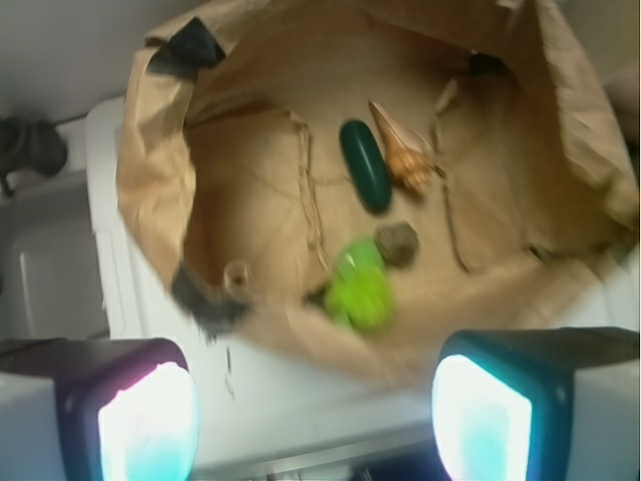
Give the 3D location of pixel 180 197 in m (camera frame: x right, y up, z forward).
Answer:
(-0.055, 0.021, 0.146)

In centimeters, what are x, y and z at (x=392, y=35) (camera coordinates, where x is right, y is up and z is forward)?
(6.4, 15.2, 23.2)

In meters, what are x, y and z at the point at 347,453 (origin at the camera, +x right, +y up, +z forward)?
(0.031, -0.151, 0.233)

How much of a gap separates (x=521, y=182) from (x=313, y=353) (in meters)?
0.21

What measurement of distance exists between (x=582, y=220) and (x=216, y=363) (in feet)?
0.84

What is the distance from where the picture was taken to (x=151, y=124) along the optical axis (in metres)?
0.15

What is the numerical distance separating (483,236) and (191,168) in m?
0.21

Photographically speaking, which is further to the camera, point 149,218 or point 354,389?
point 354,389

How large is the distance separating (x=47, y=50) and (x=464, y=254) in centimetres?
32.5

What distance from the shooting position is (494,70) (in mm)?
237

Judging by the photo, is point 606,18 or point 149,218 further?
point 606,18

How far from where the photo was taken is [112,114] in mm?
260

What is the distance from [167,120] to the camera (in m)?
0.15

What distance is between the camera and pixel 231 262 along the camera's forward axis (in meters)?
0.24

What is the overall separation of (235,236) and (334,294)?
3.50 inches

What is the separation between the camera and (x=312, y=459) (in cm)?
23.4

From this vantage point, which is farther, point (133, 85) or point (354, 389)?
point (354, 389)

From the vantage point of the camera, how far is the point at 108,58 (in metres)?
0.22

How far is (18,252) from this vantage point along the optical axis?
319mm

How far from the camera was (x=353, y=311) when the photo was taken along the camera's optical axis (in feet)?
0.66

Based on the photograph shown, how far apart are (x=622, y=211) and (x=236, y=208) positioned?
22.8cm
